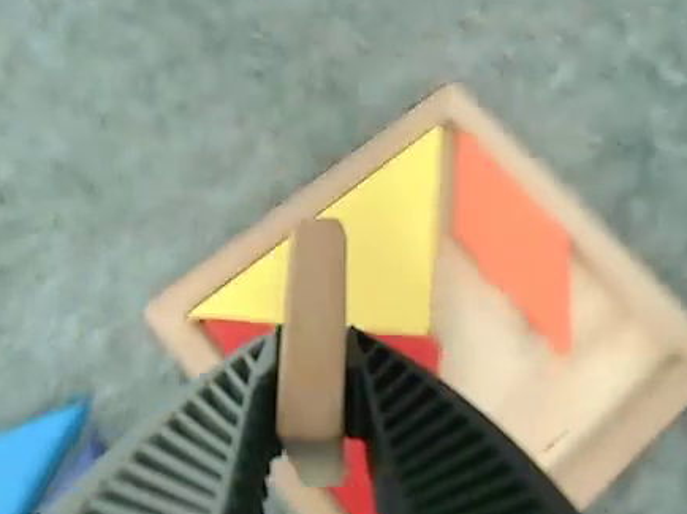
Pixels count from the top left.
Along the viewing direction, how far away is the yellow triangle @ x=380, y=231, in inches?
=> 8.4
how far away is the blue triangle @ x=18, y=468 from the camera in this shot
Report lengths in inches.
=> 7.6
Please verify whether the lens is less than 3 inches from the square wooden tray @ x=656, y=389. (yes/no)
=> no
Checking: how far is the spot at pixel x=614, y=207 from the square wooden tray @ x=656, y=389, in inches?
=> 2.4
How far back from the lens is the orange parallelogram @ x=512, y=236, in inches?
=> 8.4
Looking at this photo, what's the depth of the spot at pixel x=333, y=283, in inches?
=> 4.9
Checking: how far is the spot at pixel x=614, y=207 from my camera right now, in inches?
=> 8.8
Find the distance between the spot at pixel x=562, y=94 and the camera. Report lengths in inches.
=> 9.4
